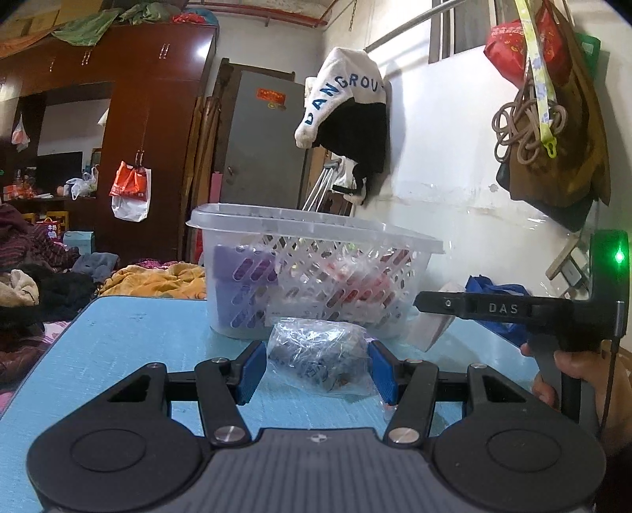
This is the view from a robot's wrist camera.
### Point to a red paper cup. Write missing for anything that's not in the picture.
missing

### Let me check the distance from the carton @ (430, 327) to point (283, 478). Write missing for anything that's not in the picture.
20.6 centimetres.

